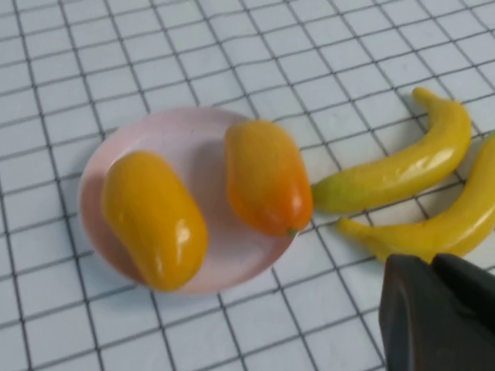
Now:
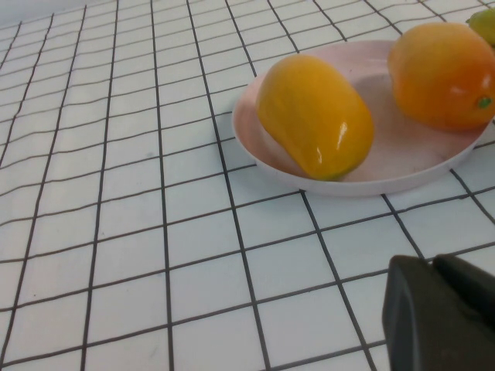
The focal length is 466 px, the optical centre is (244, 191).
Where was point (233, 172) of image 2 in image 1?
[84, 258]
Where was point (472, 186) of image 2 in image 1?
[282, 280]
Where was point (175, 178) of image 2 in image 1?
[25, 262]
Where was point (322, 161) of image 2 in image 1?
[165, 280]
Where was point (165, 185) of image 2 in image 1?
[17, 272]
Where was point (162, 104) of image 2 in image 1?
[1, 157]
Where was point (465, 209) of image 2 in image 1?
[275, 305]
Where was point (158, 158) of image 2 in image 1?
[4, 235]
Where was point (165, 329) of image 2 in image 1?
out of view
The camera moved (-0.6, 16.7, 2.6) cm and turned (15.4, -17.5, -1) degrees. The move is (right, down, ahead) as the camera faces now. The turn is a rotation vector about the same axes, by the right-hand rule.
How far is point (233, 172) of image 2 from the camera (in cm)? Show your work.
Match in image 1: (84, 258)
Lens distortion: small
Corrected for the turn = (84, 258) rotated by (-15.4, 17.5, 1) degrees = (225, 386)
Shift in y = 386 - 172 = 214 px
Pixels from centre = 386 - 191 = 195 px
Depth = (focal length × move down - pixels from centre × move ahead) / shift = (466 × 16.7 - 195 × 2.6) / 214 = (7782.2 - 507) / 214 = 7275.2 / 214 = 34.0 cm
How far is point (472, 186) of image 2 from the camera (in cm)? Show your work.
Match in image 1: (282, 280)
Lens distortion: small
Corrected for the turn = (282, 280) rotated by (-15.4, 17.5, 1) degrees = (443, 437)
Shift in y = 437 - 186 = 251 px
Pixels from centre = 437 - 191 = 246 px
Depth = (focal length × move down - pixels from centre × move ahead) / shift = (466 × 16.7 - 246 × 2.6) / 251 = (7782.2 - 639.6) / 251 = 7142.6 / 251 = 28.5 cm
